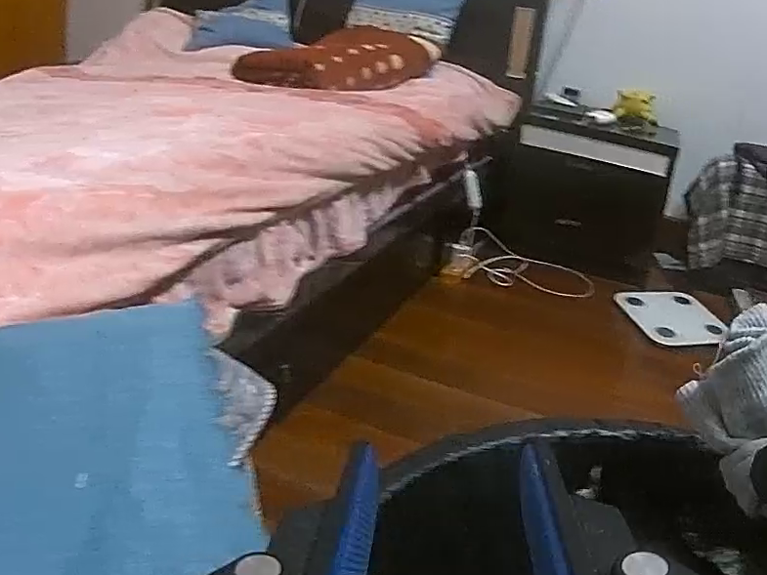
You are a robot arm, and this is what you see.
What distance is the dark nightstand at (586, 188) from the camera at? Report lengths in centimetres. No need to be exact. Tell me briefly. The dark nightstand at (586, 188) lies at roughly 176cm from the camera.
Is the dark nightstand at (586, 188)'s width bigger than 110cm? no
